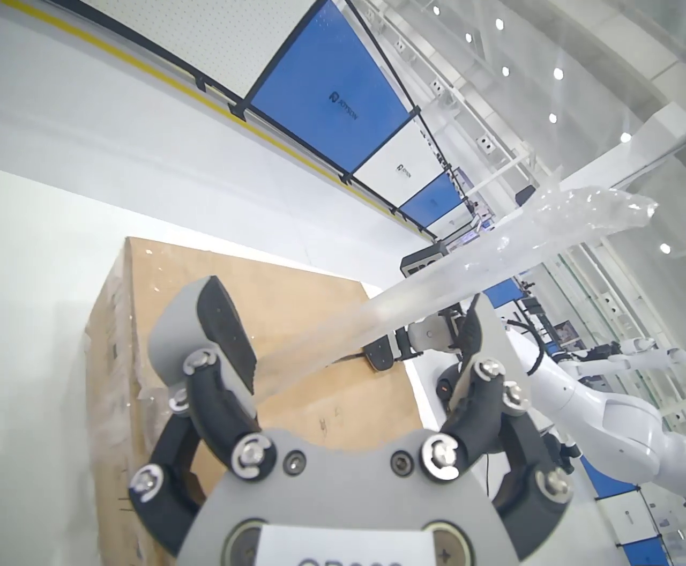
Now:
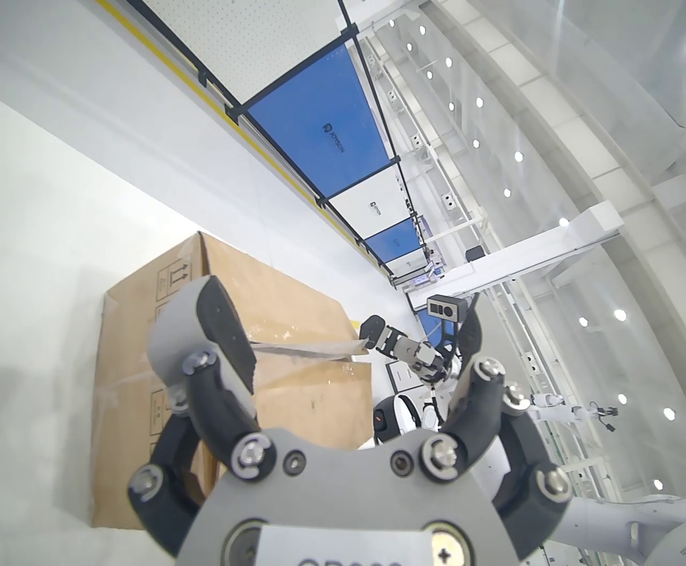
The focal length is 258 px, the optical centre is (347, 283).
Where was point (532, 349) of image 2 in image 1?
[610, 289]
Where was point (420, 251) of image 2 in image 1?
[462, 206]
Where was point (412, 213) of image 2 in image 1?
[446, 166]
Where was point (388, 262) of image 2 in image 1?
[429, 226]
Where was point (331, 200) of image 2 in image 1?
[356, 174]
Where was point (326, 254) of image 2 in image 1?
[360, 231]
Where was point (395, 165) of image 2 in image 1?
[417, 118]
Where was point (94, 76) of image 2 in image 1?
[98, 111]
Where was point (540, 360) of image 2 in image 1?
[620, 300]
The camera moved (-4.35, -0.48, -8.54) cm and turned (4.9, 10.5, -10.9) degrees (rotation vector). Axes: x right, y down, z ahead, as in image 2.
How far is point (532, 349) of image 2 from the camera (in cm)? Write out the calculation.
In image 1: (610, 289)
Lens distortion: too large to triangulate
Estimated depth ≈ 534.8 cm
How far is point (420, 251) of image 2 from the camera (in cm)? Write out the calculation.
In image 1: (462, 206)
Lens distortion: small
Without the rotation = (462, 206) rotated by (-4.9, -10.5, 10.9) degrees = (417, 250)
Shift in x = 417 − 420 = -3 px, too small to triangulate
Estimated depth ≈ 477.3 cm
